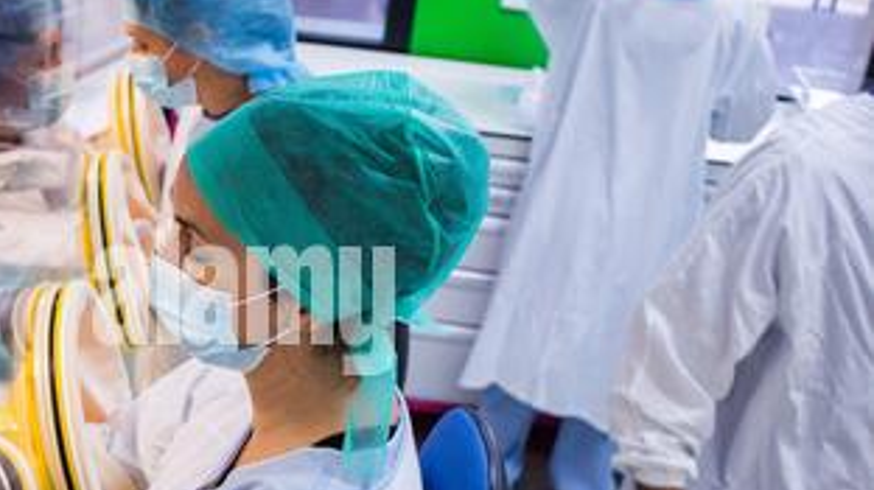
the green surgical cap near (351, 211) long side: 0.36 m
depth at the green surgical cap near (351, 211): 1.68 m
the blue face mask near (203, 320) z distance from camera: 1.77 m
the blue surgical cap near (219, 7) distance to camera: 2.65 m
